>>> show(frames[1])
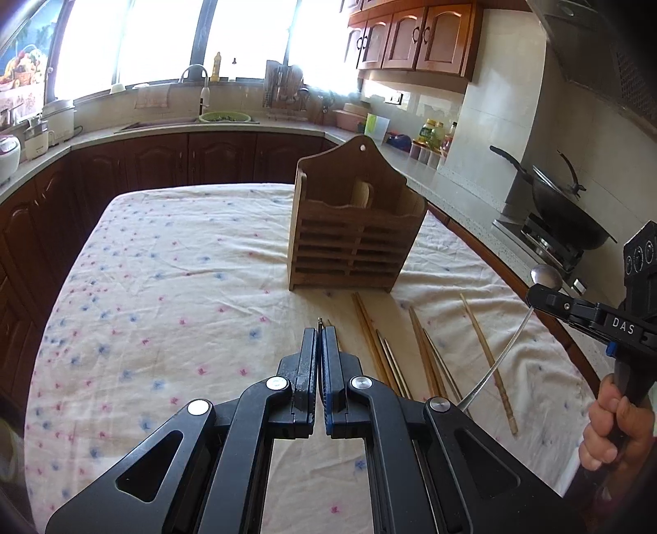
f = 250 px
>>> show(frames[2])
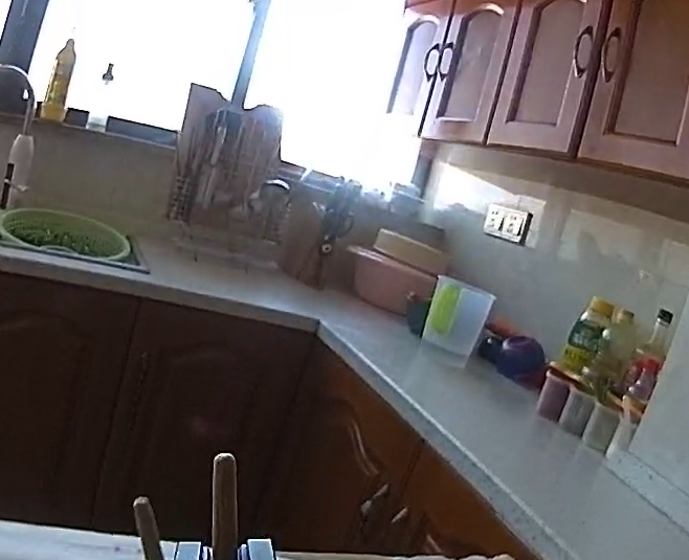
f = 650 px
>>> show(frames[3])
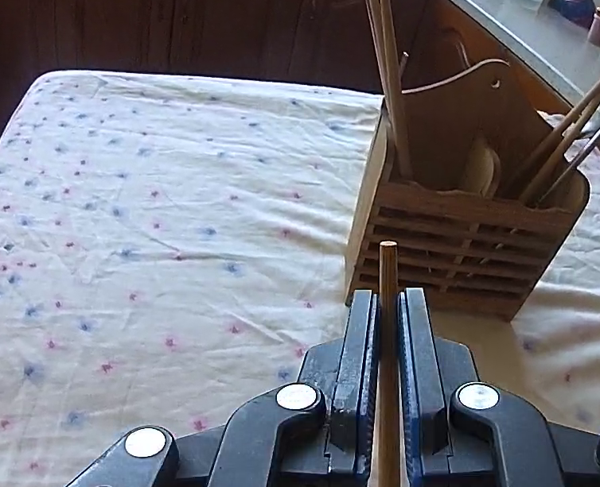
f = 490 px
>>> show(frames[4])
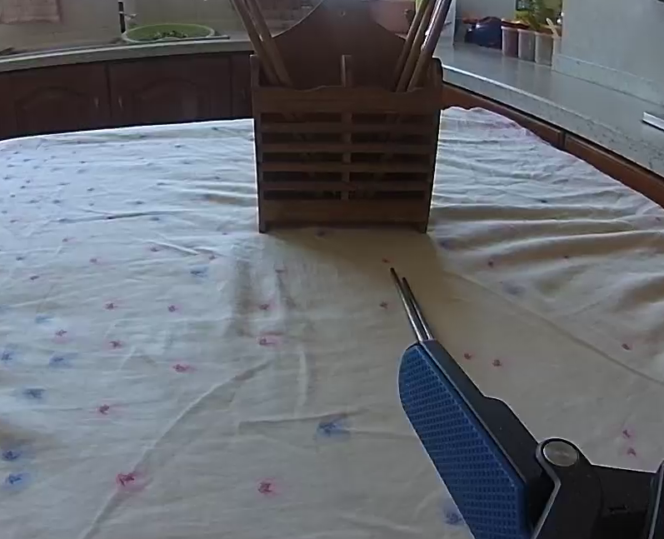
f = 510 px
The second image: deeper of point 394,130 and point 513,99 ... point 394,130
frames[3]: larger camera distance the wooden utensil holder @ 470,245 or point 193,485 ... wooden utensil holder @ 470,245
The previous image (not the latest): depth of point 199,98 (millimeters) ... 545
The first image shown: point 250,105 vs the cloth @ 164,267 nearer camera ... cloth @ 164,267
